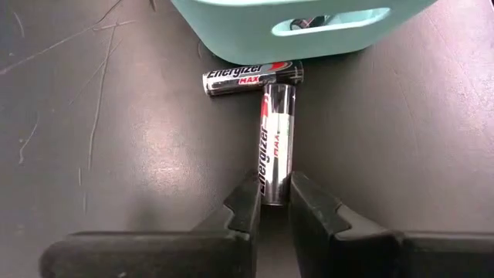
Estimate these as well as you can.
how long is the crosswise battery at (x=251, y=76) -> It measures roughly 41 millimetres.
distance the black tabletop at (x=116, y=154) and the lengthwise battery at (x=275, y=143) -> roughly 68 millimetres
From the camera, how far is the crosswise battery at (x=251, y=76)? -> Somewhere near 101 millimetres.
